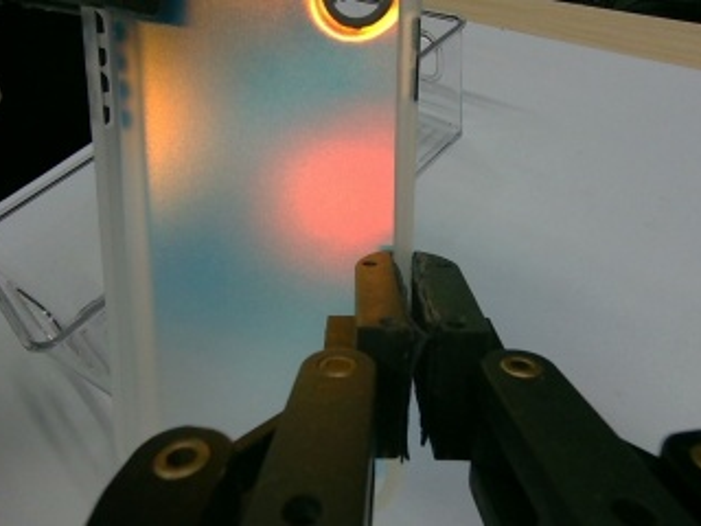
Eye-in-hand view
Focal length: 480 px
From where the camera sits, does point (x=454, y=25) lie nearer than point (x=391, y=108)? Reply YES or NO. NO
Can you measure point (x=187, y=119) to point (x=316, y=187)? 48 millimeters
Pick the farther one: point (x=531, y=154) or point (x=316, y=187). Point (x=531, y=154)
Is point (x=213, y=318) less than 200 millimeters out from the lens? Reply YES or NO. YES
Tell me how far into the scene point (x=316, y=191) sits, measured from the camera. 123 millimeters
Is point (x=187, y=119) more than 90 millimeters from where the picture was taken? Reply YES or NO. YES
